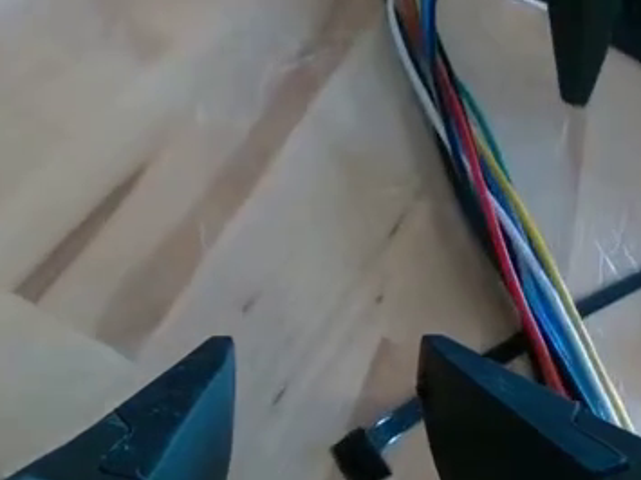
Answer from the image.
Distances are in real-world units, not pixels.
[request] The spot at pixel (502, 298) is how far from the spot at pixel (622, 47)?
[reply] Approx. 172 mm.
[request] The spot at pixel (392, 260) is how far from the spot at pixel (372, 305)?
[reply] Approx. 16 mm.
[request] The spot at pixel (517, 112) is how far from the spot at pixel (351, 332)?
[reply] Approx. 120 mm.
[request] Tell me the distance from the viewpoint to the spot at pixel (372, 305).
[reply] Approx. 139 mm.
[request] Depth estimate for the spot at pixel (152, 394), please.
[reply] Approx. 75 mm.
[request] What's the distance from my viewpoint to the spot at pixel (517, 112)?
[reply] Approx. 212 mm.
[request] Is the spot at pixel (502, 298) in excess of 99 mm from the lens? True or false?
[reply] True.
